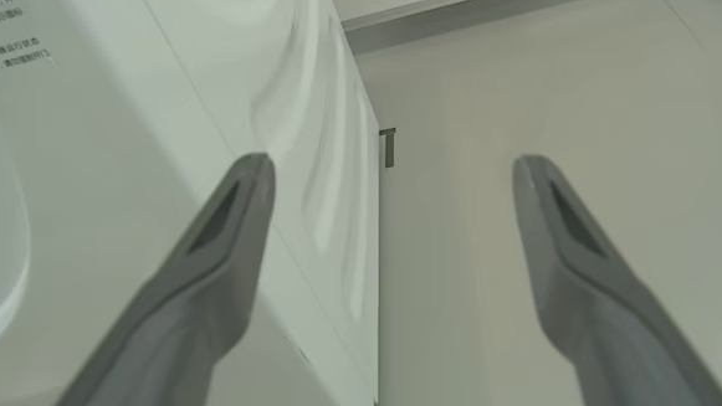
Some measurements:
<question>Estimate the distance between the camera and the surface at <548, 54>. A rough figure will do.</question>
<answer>Depth: 0.89 meters.</answer>
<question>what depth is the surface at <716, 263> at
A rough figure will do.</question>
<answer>I'd estimate 0.55 meters.</answer>
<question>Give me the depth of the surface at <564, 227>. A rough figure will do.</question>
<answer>It's 0.09 meters away.</answer>
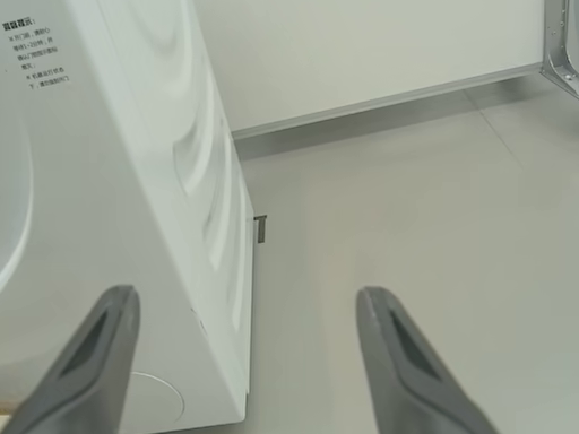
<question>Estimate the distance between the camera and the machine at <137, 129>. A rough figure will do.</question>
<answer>Depth: 0.42 meters.</answer>
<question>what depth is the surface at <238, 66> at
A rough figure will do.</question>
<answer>I'd estimate 1.05 meters.</answer>
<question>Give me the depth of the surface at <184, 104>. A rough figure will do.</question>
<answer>It's 0.61 meters away.</answer>
